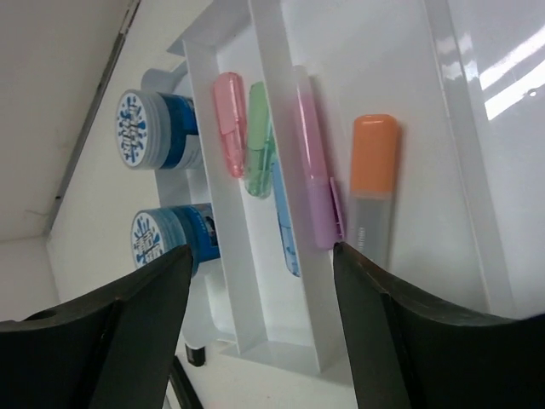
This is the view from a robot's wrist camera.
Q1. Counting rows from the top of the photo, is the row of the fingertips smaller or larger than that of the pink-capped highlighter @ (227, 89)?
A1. larger

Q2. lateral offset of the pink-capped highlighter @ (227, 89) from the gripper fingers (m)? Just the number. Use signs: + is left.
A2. 0.031

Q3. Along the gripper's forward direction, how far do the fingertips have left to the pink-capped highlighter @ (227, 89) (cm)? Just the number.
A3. 16.4

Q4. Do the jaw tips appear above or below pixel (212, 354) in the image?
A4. above

